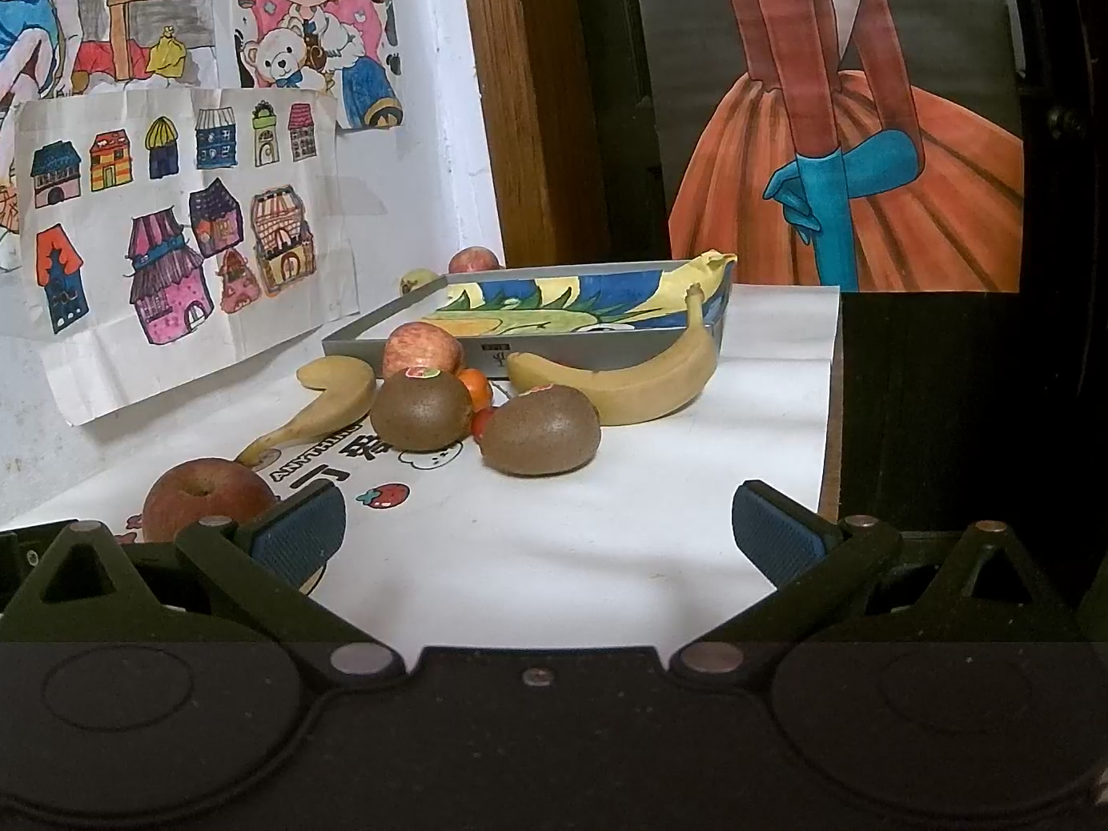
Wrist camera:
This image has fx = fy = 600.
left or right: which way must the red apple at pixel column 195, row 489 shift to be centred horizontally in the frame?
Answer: right
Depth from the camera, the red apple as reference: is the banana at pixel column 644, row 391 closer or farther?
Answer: farther
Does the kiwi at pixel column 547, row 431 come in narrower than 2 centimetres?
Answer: No
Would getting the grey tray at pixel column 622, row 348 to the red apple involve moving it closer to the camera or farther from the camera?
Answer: closer
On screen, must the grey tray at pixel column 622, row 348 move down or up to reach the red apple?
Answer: down
